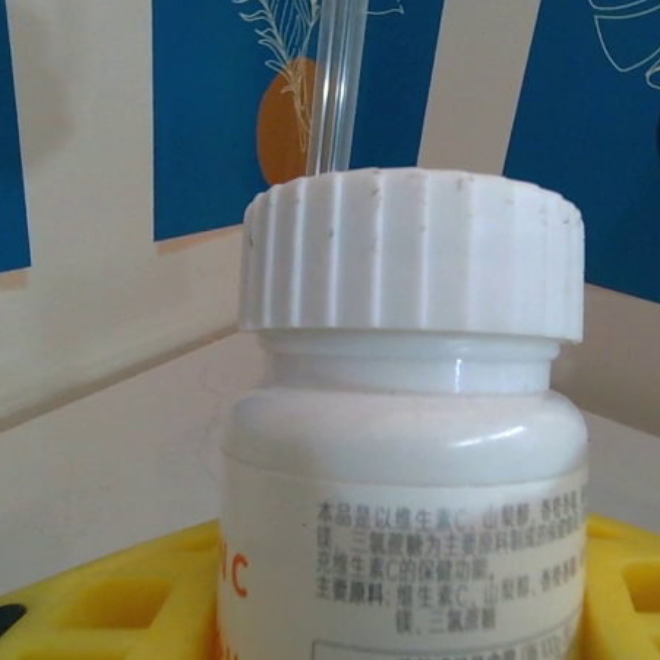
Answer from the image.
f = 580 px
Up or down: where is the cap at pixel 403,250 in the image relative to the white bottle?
Up

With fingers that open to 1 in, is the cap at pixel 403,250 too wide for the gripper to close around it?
No

